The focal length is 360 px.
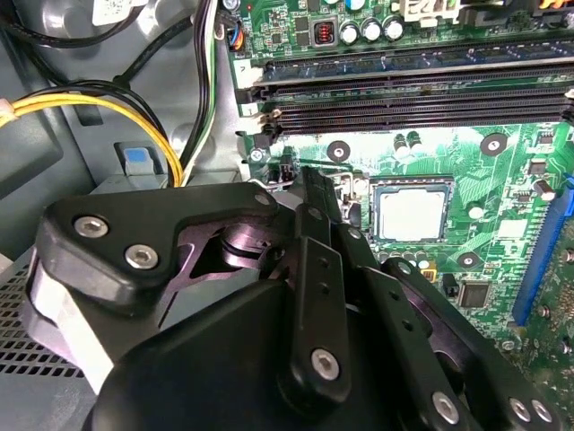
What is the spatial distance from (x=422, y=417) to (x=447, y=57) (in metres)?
0.128

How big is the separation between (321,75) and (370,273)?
80 millimetres

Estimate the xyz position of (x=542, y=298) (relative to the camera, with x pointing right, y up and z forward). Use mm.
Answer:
(146, -48, 200)

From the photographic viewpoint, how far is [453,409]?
0.214 ft

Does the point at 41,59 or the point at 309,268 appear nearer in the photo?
the point at 309,268

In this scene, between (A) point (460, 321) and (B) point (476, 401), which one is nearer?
(B) point (476, 401)

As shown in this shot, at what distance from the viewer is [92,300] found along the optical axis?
67 mm

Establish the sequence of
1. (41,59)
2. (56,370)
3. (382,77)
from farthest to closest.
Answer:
(41,59), (382,77), (56,370)

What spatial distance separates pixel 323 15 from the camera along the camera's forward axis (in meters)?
0.151

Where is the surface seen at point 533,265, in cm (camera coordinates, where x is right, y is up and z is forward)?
(14.3, -3.0, 20.4)

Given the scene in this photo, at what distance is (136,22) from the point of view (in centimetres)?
17.3

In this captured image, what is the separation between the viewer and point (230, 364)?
6.2 cm

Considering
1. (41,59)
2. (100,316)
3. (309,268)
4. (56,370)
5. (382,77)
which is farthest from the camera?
(41,59)

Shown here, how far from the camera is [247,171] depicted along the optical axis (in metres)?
0.211

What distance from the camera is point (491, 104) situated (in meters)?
0.159

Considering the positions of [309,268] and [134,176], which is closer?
[309,268]

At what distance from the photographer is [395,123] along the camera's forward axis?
16.8cm

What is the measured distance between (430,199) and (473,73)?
0.211 ft

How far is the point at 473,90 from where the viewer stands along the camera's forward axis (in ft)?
0.518

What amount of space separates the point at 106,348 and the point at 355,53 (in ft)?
0.470

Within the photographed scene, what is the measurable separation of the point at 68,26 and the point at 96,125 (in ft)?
0.170

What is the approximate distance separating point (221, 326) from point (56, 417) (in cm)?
6.6

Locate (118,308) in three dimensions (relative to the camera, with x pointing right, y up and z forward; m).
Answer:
(-0.032, -0.018, 0.067)
